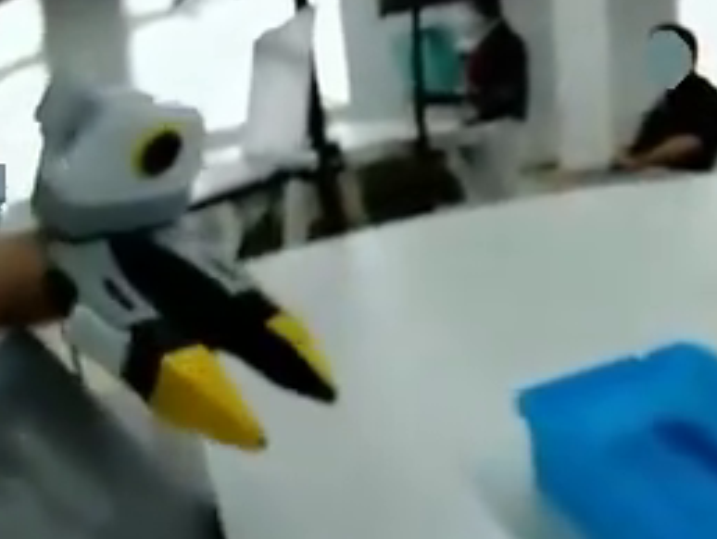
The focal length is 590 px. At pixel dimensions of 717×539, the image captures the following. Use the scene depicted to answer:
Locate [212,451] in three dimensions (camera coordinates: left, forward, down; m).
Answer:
(0.104, 0.386, 0.117)

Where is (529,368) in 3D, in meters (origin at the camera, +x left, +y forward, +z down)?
(-0.123, 0.410, 0.071)

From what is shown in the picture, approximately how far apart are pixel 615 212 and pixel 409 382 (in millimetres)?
536

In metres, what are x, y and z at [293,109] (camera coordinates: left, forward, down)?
(0.110, 0.897, -0.249)

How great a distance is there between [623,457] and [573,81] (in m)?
4.124

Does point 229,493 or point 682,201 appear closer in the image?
point 229,493

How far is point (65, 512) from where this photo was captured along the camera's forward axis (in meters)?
0.244

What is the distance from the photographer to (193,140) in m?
0.273

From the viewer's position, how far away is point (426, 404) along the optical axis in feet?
1.272

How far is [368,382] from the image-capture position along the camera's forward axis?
1.420ft

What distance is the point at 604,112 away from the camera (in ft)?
12.180

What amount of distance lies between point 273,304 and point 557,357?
239mm

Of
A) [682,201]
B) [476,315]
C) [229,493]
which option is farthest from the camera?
[682,201]

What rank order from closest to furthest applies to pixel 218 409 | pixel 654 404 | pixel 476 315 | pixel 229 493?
pixel 218 409 → pixel 654 404 → pixel 229 493 → pixel 476 315

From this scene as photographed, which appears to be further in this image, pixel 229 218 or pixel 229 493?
pixel 229 218

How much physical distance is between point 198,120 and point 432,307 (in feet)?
1.092

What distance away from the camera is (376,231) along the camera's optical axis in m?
0.862

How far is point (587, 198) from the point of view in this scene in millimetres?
905

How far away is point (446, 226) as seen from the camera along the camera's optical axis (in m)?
0.830

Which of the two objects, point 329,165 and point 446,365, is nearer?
point 446,365

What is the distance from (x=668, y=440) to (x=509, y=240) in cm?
44.8

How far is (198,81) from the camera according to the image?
397.1 cm

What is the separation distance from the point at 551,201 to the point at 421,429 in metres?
0.637
